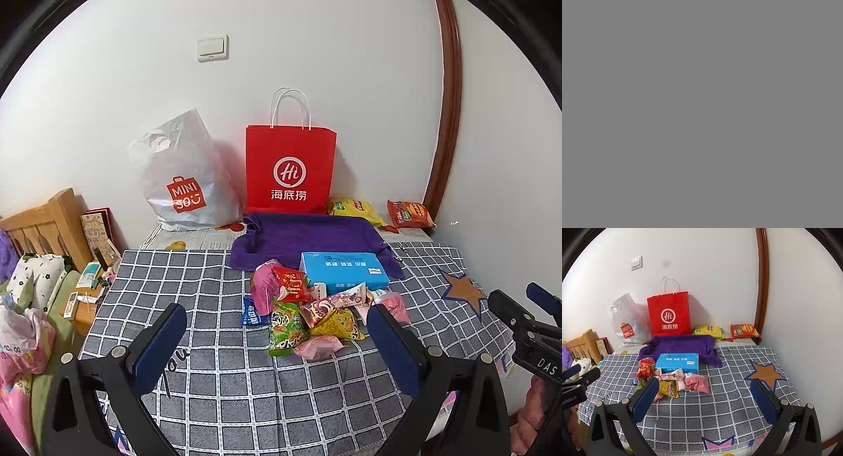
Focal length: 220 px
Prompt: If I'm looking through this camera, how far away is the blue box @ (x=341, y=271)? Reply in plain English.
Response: From where the picture was taken, the blue box @ (x=341, y=271) is about 36.0 cm away.

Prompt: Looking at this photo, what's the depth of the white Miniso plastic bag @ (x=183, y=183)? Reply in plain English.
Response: The white Miniso plastic bag @ (x=183, y=183) is at a depth of 49.0 cm.

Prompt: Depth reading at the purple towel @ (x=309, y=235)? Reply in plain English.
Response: The distance between the camera and the purple towel @ (x=309, y=235) comes out to 56.0 cm.

